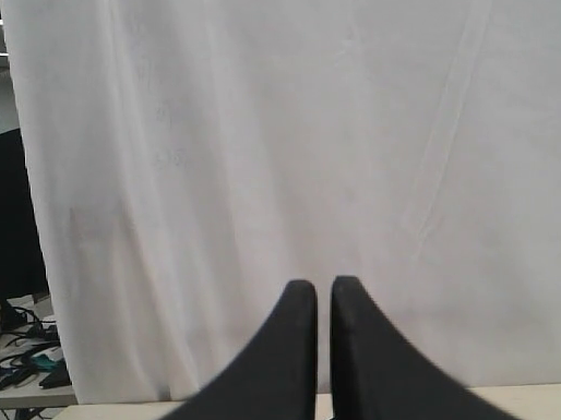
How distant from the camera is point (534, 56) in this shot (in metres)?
0.64

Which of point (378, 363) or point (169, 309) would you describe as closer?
point (378, 363)

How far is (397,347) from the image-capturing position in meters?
0.09

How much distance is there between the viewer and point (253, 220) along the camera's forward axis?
2.714 ft

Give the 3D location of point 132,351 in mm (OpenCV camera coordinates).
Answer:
(-254, 244, 951)

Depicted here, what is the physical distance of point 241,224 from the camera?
32.91 inches

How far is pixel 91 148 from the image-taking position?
87.0 cm

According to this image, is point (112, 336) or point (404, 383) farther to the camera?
point (112, 336)

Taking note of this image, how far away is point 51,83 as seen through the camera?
0.87 metres

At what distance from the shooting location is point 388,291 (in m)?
0.78

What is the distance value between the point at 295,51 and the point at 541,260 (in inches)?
16.99

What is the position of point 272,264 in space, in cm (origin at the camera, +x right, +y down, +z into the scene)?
(-1.2, 8.4, 83.6)

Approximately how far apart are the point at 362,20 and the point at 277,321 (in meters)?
0.67

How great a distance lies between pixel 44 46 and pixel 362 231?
57.6 centimetres

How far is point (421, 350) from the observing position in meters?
0.79

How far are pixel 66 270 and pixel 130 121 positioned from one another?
0.964ft

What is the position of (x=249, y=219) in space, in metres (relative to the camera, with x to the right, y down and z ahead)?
(-0.048, 0.015, 0.829)

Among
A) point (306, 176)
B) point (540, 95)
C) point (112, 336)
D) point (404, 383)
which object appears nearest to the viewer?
point (404, 383)

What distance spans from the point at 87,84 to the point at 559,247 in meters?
0.72

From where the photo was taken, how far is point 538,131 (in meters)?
0.66

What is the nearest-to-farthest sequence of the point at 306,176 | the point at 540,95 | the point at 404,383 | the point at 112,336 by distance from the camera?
the point at 404,383 < the point at 540,95 < the point at 306,176 < the point at 112,336

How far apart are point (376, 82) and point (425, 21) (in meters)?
0.10

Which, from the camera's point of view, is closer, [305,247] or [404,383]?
[404,383]
